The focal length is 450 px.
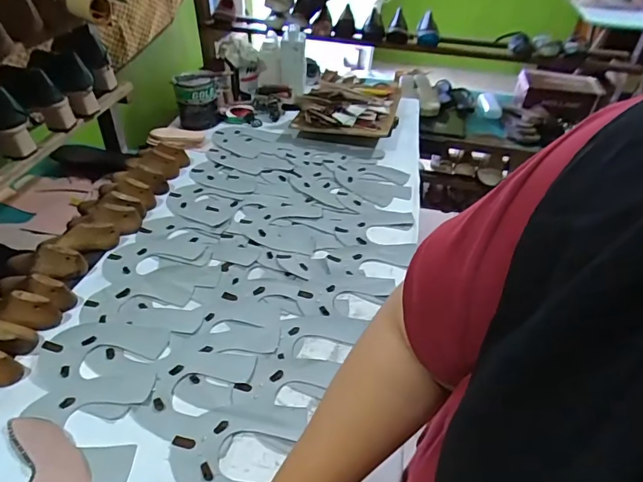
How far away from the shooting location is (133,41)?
1790 millimetres

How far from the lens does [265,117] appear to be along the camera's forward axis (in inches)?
50.81

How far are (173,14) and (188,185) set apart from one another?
56.59 inches

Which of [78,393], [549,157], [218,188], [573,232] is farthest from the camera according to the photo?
[218,188]

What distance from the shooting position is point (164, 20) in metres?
2.001

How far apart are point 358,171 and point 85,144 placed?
0.826m

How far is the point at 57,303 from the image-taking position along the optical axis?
72.0cm

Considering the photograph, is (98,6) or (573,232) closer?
(573,232)

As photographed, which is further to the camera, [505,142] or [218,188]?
[505,142]

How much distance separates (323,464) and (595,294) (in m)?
0.329

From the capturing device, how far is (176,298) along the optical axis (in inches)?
30.21

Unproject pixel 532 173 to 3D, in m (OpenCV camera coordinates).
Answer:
(0.145, -0.046, 0.307)

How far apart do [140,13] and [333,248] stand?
1556mm

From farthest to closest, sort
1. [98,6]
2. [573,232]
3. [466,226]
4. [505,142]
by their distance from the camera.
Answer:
[505,142] → [98,6] → [466,226] → [573,232]

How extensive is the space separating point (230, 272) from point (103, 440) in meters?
0.338

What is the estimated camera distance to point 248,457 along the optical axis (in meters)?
0.572

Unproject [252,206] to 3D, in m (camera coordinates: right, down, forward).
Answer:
(-0.150, -0.075, 0.972)

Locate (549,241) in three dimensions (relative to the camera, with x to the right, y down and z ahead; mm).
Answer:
(130, 0, 256)

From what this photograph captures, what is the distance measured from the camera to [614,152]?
0.244 meters

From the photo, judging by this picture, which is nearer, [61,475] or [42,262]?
[61,475]

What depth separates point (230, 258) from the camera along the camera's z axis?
2.791 feet

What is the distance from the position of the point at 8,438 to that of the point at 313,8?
1.589 m

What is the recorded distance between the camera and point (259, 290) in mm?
785
